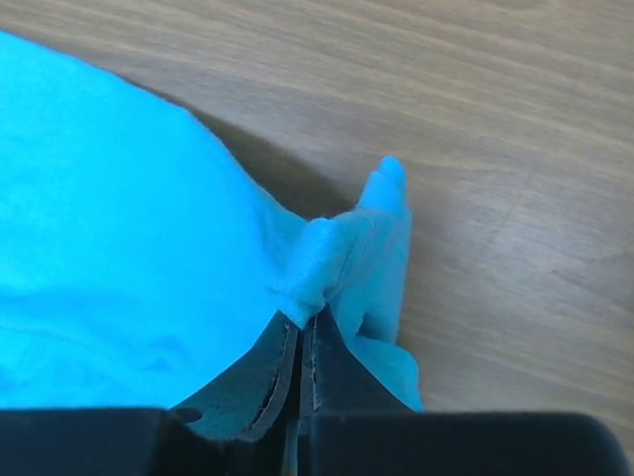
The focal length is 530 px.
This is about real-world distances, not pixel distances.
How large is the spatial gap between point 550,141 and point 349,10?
107 mm

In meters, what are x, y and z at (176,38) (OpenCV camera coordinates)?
(-0.068, -0.096, 0.257)

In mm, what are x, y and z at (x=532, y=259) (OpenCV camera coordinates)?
(95, 10, 231)

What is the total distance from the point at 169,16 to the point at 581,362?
0.249 m

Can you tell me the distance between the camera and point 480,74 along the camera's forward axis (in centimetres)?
23.2

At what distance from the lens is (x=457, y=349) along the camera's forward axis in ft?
0.784

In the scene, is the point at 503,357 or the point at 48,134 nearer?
the point at 503,357

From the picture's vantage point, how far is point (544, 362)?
23.2 centimetres

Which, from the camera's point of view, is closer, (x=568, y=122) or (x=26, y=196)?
(x=568, y=122)

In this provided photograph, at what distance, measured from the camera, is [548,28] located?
0.744 feet

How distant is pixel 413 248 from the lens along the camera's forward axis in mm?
241

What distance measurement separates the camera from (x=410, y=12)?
0.777 ft

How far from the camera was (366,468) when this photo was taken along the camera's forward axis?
3.1 centimetres

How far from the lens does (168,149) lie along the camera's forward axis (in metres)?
0.255

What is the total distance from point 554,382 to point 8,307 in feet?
0.879

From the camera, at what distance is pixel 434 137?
0.237 metres

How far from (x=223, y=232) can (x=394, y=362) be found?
0.325ft

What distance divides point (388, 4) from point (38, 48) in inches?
6.87

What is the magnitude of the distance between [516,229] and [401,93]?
0.080 m

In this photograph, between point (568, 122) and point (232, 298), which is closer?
point (568, 122)

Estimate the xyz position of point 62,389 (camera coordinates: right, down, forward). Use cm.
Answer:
(-13.1, 7.8, 27.0)
